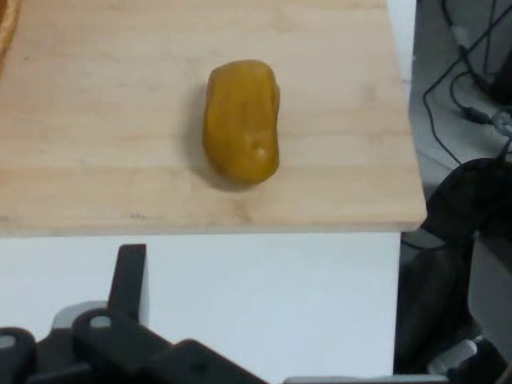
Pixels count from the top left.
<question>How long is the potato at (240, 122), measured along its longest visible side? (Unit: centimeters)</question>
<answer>roughly 9.0 cm</answer>
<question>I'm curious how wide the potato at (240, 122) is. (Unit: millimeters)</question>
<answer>roughly 51 mm</answer>
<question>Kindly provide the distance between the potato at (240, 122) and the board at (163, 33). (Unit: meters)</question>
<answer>roughly 0.130 m</answer>
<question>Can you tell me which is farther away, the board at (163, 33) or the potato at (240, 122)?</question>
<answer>the board</answer>
